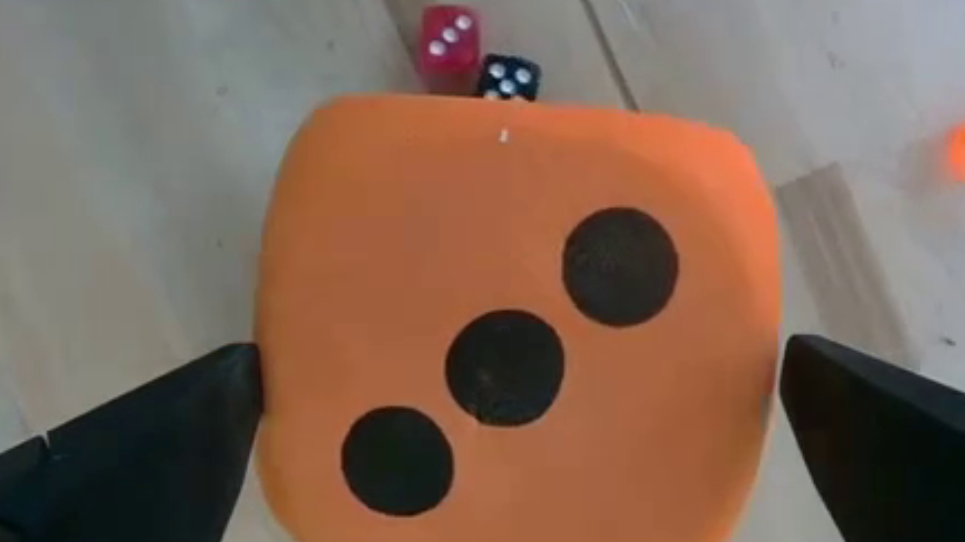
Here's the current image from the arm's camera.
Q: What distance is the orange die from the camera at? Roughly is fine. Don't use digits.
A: eleven centimetres
